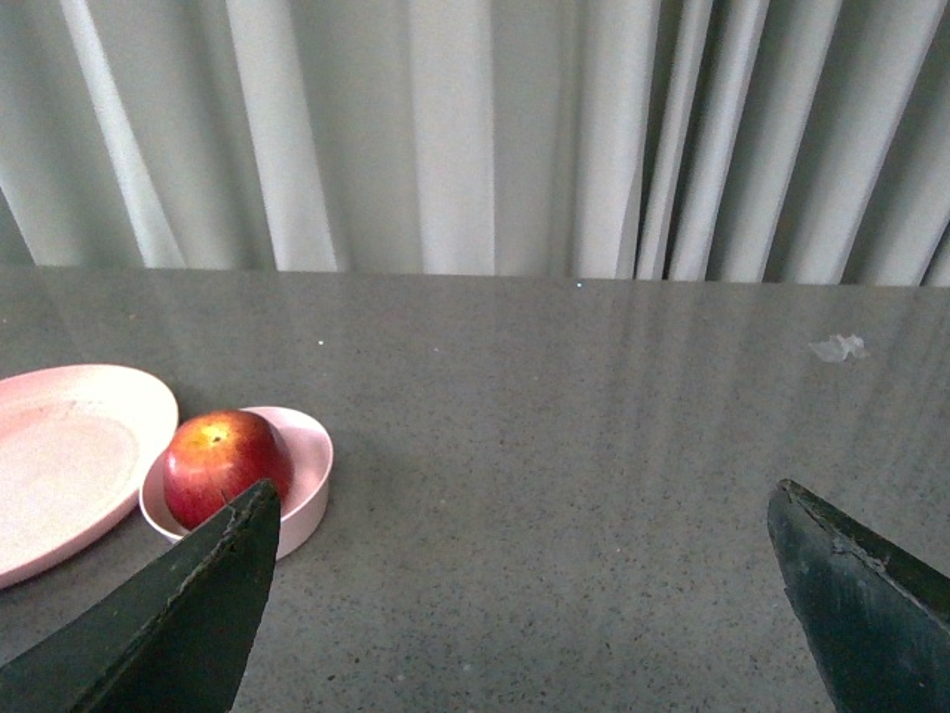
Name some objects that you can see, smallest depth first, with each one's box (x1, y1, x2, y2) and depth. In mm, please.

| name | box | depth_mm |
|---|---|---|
| red apple | [162, 410, 292, 529] | 350 |
| pink plate | [140, 407, 334, 559] | 424 |
| pink plate | [0, 364, 178, 588] | 460 |

